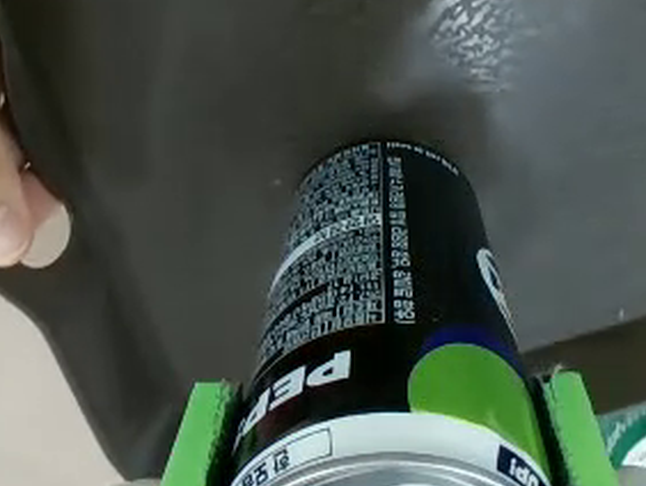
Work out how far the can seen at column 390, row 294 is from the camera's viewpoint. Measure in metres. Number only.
0.15
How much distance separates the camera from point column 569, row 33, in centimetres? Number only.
24
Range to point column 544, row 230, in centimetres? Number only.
26
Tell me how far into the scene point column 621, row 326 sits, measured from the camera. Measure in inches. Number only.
11
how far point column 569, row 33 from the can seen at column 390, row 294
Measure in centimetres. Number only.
13
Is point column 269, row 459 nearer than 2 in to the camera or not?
No
